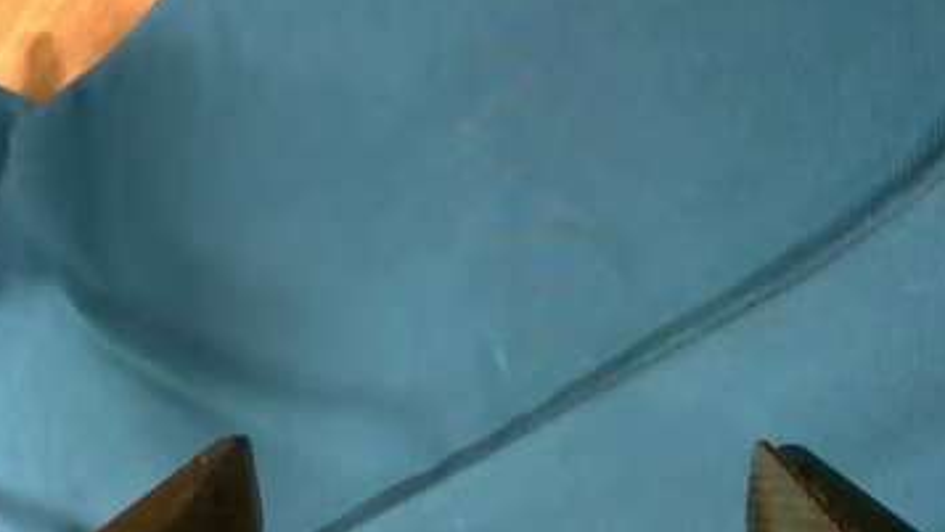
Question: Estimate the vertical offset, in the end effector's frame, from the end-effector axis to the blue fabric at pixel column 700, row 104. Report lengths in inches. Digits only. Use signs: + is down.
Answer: +0.9

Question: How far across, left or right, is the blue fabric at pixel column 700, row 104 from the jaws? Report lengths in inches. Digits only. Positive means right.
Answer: +2.1

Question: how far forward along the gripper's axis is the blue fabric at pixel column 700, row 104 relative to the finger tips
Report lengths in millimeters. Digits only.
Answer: 182

